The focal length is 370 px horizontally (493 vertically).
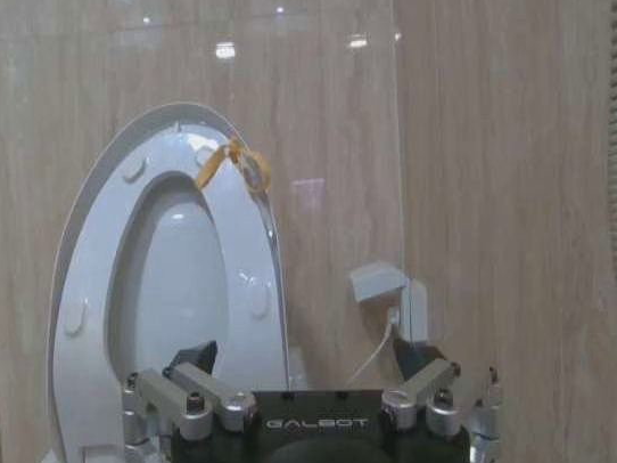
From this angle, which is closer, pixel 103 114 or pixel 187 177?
pixel 187 177

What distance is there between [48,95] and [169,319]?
0.609m

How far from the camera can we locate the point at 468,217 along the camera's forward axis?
1.946ft

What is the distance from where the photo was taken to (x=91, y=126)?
895 millimetres

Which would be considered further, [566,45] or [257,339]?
[257,339]

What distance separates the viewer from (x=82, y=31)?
892mm

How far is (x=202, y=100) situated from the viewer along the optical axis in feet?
2.953

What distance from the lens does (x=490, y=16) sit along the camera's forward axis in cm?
51.5

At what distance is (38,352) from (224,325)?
24.40 inches

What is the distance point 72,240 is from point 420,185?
668 millimetres

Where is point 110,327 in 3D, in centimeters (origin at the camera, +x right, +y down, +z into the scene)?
(-31.8, 11.6, 57.8)

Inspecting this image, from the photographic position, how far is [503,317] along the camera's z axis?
1.666 ft

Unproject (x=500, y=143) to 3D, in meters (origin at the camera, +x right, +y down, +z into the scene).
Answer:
(0.255, -0.088, 0.501)

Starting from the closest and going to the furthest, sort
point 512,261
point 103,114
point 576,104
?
1. point 576,104
2. point 512,261
3. point 103,114

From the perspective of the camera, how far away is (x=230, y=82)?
0.909m

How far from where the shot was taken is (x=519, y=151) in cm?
46.1

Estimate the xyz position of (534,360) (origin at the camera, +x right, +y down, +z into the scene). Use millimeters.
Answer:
(269, 115, 447)

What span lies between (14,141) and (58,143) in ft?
0.372

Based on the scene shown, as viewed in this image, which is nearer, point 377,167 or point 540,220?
point 540,220

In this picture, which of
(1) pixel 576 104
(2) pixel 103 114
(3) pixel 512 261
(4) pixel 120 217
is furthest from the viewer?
(2) pixel 103 114

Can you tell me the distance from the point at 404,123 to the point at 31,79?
0.922 m

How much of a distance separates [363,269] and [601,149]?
545 mm

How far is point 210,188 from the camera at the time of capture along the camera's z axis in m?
0.610
